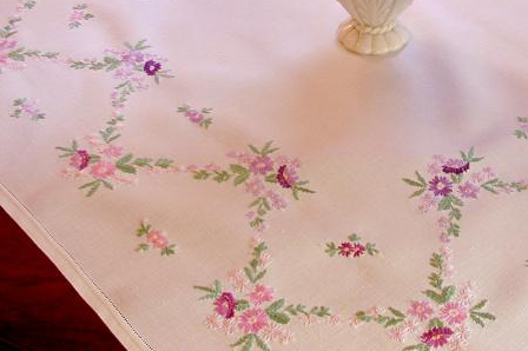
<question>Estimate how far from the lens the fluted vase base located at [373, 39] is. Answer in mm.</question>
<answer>1561 millimeters</answer>
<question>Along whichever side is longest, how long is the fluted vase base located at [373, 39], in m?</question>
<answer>0.082 meters</answer>
